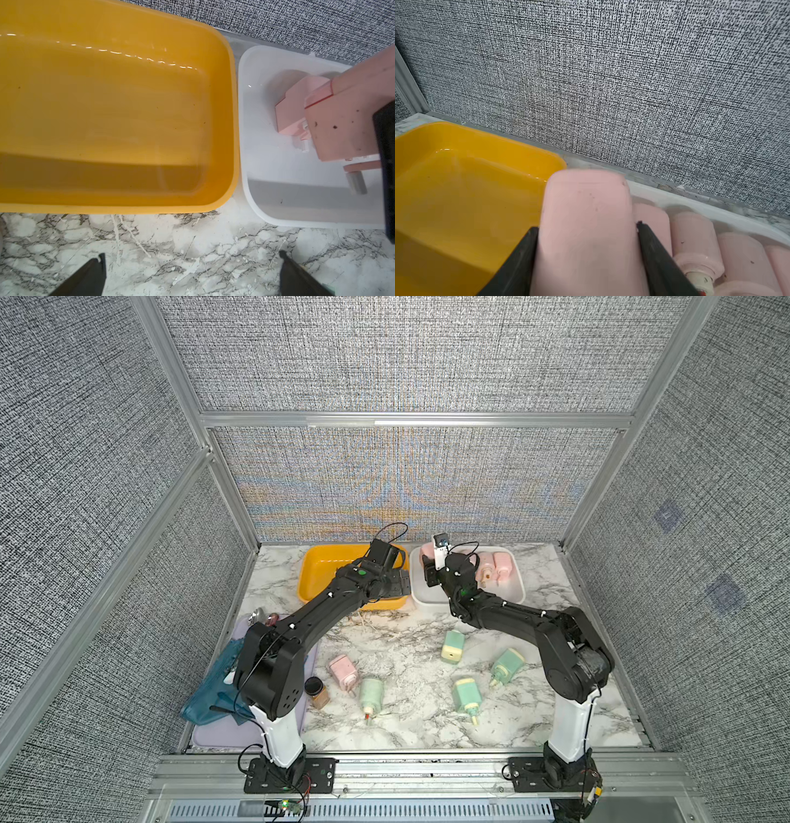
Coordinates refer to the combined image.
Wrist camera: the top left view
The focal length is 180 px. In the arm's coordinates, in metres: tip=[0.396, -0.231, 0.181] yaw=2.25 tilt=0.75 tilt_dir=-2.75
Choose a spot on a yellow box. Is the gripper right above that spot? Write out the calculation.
Yellow box: pixel (89, 124)
Going straight down, the gripper lands at: (156, 232)
Offset right in the picture ≈ -0.099 m
Offset up in the picture ≈ 0.138 m
Picture right, in the arm's axes = (cos(yaw), sin(yaw)) = (cos(2.25), sin(2.25)) = (-0.628, 0.778)
Picture up, in the arm's axes = (-sin(yaw), cos(yaw)) = (-0.778, -0.628)
Move = offset right · picture right + offset up · picture up = -0.099 · (-0.628, 0.778) + 0.138 · (-0.778, -0.628) = (-0.045, -0.164) m
New position = tip + move = (0.396, -0.231) + (-0.045, -0.164) = (0.351, -0.395) m
Distance to move = √((-0.045)² + (-0.164)²) = 0.170 m
Lined up (within 0.02 m)? 0.170 ≥ 0.02, so no
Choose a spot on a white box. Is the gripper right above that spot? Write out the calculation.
White box: pixel (268, 172)
Going straight down, the gripper lands at: (156, 232)
Offset right in the picture ≈ 0.182 m
Offset up in the picture ≈ 0.086 m
Picture right, in the arm's axes = (cos(yaw), sin(yaw)) = (cos(2.25), sin(2.25)) = (-0.628, 0.778)
Picture up, in the arm's axes = (-sin(yaw), cos(yaw)) = (-0.778, -0.628)
Move = offset right · picture right + offset up · picture up = 0.182 · (-0.628, 0.778) + 0.086 · (-0.778, -0.628) = (-0.181, 0.088) m
New position = tip + move = (0.396, -0.231) + (-0.181, 0.088) = (0.215, -0.143) m
Distance to move = √((-0.181)² + 0.088²) = 0.201 m
Lined up (within 0.02 m)? 0.201 ≥ 0.02, so no
